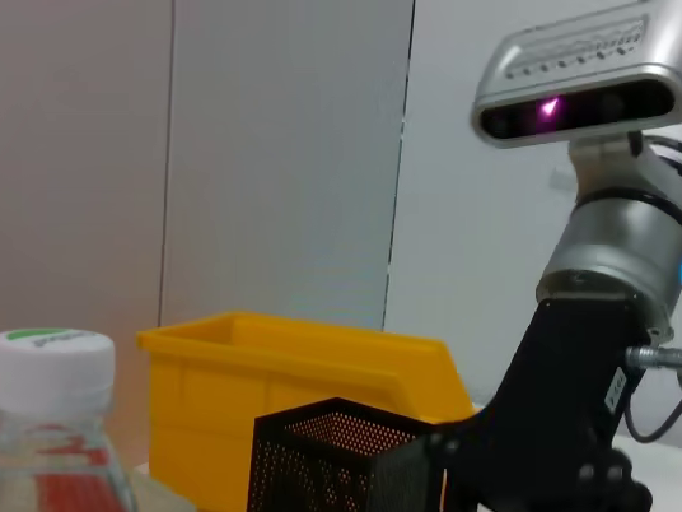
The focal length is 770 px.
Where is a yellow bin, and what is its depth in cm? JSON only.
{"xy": [227, 369], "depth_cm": 51.0}
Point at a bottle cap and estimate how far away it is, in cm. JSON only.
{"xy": [43, 372], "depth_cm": 20.1}
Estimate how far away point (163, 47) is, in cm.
57.8
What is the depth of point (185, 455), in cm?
53.2
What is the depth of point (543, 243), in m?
0.893
